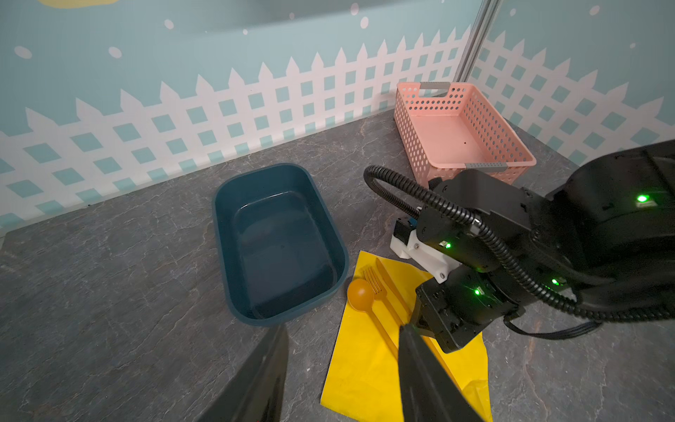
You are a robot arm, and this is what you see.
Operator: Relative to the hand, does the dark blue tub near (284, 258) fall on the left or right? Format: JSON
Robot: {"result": "left"}
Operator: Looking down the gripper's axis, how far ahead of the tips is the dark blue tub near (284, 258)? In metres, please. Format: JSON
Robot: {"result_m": 0.25}
